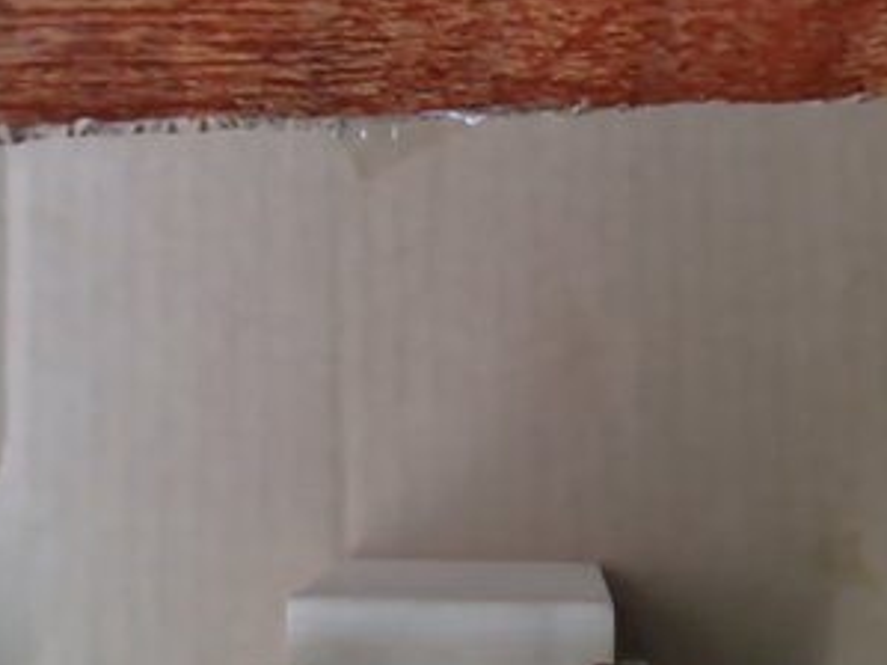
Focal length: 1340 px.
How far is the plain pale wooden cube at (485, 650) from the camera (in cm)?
24.5
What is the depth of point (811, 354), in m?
0.307
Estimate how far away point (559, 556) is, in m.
0.305
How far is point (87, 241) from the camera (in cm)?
31.5
